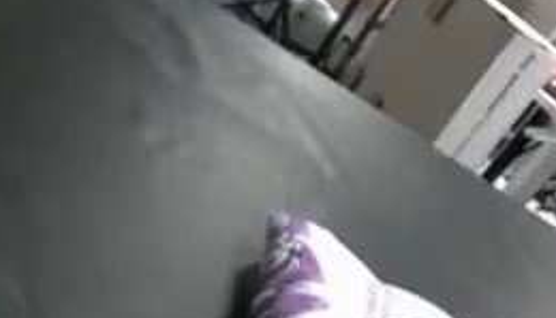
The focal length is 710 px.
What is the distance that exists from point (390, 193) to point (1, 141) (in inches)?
10.11

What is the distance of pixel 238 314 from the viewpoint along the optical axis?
0.26 meters

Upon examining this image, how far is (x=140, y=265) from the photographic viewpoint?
0.810ft

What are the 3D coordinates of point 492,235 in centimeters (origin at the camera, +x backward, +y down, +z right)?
(-50.0, 5.5, 15.4)

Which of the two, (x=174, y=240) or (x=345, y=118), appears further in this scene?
(x=345, y=118)

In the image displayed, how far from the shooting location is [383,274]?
354 mm

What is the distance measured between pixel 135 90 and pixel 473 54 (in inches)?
44.74

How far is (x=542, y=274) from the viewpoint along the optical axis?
49.6cm

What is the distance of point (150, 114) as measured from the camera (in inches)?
13.54

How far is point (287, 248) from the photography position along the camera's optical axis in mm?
264

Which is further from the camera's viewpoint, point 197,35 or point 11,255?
point 197,35

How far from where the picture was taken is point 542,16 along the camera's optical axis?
2.48 metres

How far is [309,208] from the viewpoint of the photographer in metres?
0.36

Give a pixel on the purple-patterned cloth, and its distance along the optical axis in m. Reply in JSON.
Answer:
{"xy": [315, 306], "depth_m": 0.233}

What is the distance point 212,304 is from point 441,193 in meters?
0.29

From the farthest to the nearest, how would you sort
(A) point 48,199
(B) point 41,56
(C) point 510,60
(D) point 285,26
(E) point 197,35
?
1. (D) point 285,26
2. (C) point 510,60
3. (E) point 197,35
4. (B) point 41,56
5. (A) point 48,199

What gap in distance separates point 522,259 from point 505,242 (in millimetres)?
17

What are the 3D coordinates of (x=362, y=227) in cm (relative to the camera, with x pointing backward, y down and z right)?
(-38.2, 3.7, 4.6)
